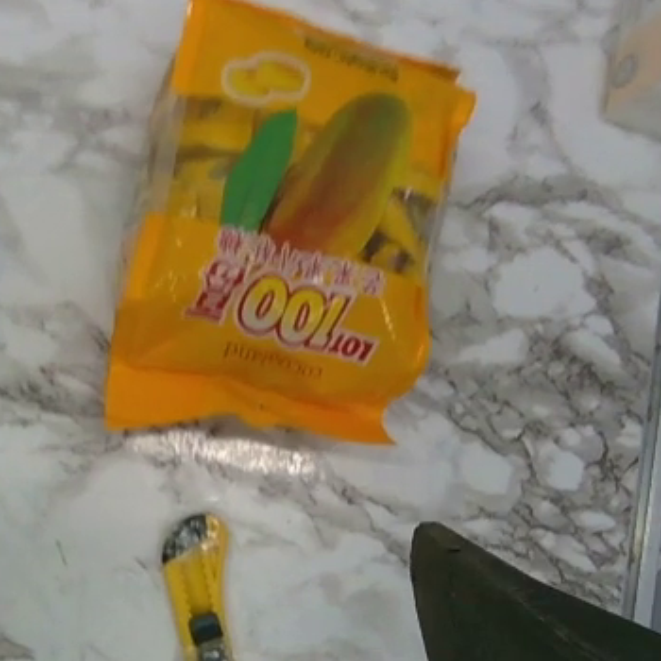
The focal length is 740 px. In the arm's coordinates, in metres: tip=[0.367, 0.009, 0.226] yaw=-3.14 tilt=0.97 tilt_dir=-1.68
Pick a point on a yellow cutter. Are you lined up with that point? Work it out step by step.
Yellow cutter: pixel (193, 550)
Where the gripper would land, going straight down: (146, 525)
Error right in the image ~ 0.021 m
Error up in the image ~ -0.012 m
Image right, in the arm's axes = (cos(yaw), sin(yaw)) = (cos(-3.14), sin(-3.14)) = (-1.000, -0.002)
Image up, in the arm's axes = (-sin(yaw), cos(yaw)) = (0.002, -1.000)
Move = error right * image right + error up * image up = 0.021 * (-1.000, -0.002) + (-0.012) * (0.002, -1.000) = (-0.021, 0.012) m
Goal = tip + move = (0.367, 0.009) + (-0.021, 0.012) = (0.346, 0.021) m
Distance to move = sqrt((-0.021)**2 + 0.012**2) = 0.024 m
Lined up (within 0.02 m)? 0.024 >= 0.02, so no
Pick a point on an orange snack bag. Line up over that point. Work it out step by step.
Orange snack bag: pixel (272, 310)
Where the gripper would land, going straight down: (146, 525)
Error right in the image ~ 0.045 m
Error up in the image ~ 0.084 m
Image right, in the arm's axes = (cos(yaw), sin(yaw)) = (cos(-3.14), sin(-3.14)) = (-1.000, -0.002)
Image up, in the arm's axes = (-sin(yaw), cos(yaw)) = (0.002, -1.000)
Move = error right * image right + error up * image up = 0.045 * (-1.000, -0.002) + 0.084 * (0.002, -1.000) = (-0.045, -0.084) m
Goal = tip + move = (0.367, 0.009) + (-0.045, -0.084) = (0.322, -0.075) m
Distance to move = sqrt((-0.045)**2 + (-0.084)**2) = 0.095 m
Lined up to begin with (within 0.02 m)? 0.095 >= 0.02, so no
